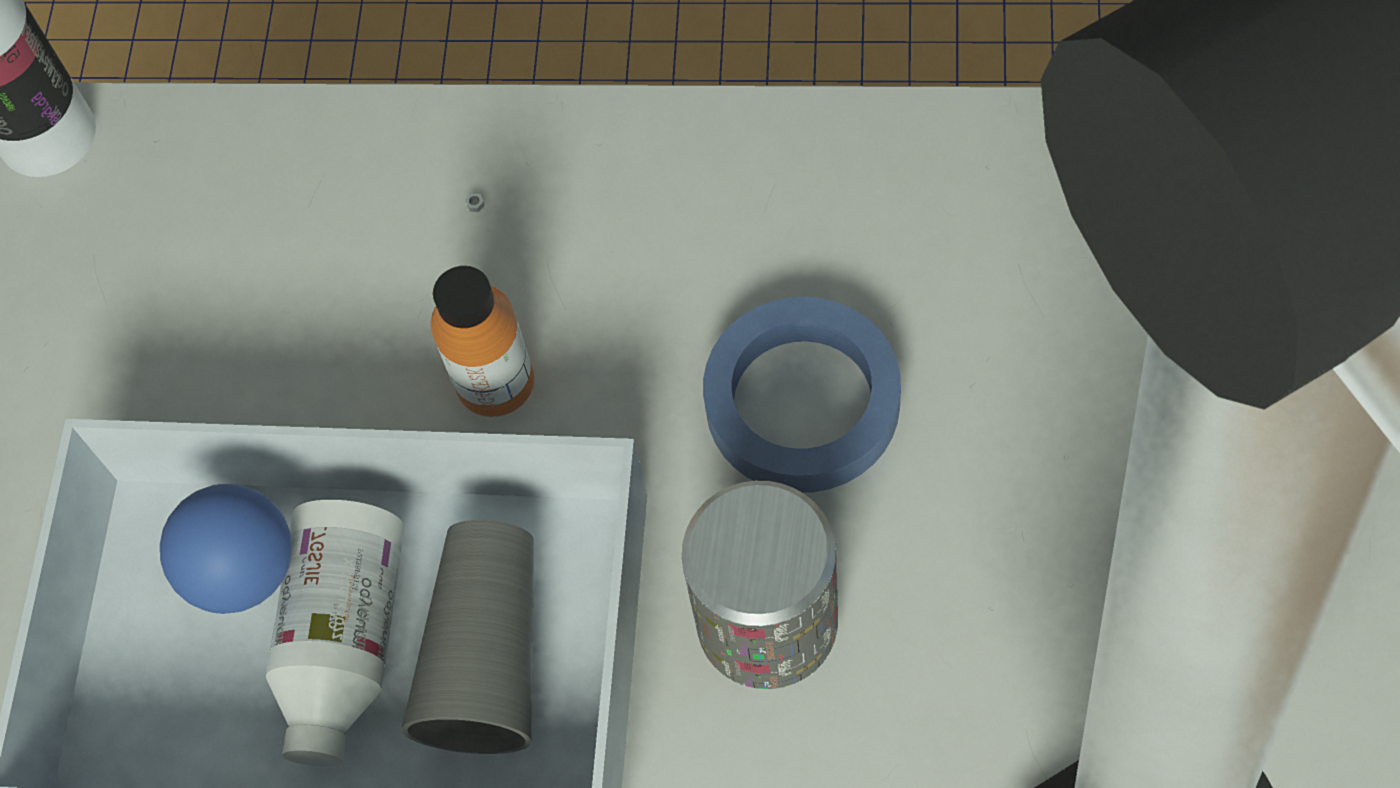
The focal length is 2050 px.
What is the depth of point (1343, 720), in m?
1.033
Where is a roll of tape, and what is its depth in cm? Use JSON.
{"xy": [791, 328], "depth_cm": 113.0}
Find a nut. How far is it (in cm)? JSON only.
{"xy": [474, 198], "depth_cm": 119.8}
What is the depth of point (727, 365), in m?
1.116
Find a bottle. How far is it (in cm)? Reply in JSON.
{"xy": [333, 623], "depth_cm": 102.9}
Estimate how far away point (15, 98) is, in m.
1.159
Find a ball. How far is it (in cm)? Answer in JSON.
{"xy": [225, 548], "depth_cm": 101.0}
